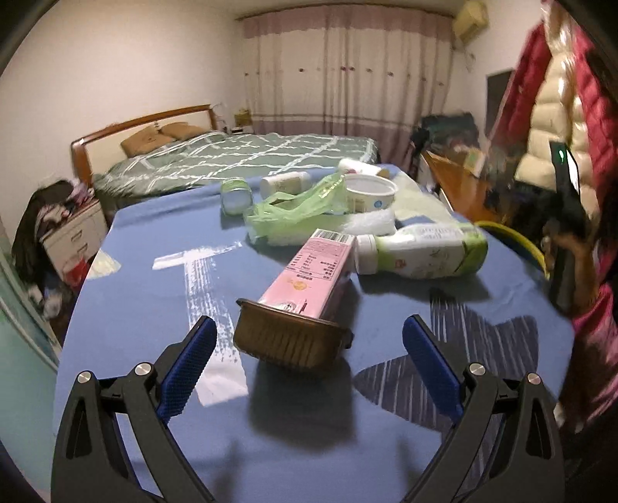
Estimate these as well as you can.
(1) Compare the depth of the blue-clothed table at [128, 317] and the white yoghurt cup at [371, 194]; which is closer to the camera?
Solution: Out of the blue-clothed table at [128, 317] and the white yoghurt cup at [371, 194], closest to the camera is the blue-clothed table.
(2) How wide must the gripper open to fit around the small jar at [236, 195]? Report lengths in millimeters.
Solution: The estimated width of the small jar at [236, 195] is 50 mm.
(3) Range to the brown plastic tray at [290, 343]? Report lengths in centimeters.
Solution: The brown plastic tray at [290, 343] has a depth from the camera of 11.9 cm.
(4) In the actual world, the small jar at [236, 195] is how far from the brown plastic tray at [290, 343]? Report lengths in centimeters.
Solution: As the crow flies, the small jar at [236, 195] to the brown plastic tray at [290, 343] is 27.2 cm.
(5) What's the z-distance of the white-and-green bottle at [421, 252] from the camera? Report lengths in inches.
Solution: From the lens, the white-and-green bottle at [421, 252] is about 8.5 in away.
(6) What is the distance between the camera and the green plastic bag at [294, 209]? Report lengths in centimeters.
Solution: The depth of the green plastic bag at [294, 209] is 27.1 cm.
